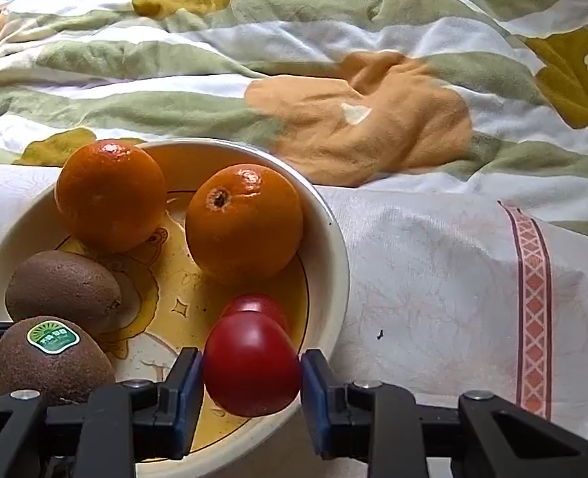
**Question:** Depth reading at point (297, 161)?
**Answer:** Roughly 573 millimetres from the viewpoint.

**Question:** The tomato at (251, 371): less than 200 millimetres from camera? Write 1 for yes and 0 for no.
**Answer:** 1

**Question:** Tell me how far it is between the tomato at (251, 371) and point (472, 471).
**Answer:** Best guess: 69 millimetres.

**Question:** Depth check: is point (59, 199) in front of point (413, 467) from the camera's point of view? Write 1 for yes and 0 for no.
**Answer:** 0

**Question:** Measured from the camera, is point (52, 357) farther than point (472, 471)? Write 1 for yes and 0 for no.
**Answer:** 1

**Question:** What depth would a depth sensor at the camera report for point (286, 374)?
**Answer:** Depth: 134 millimetres.

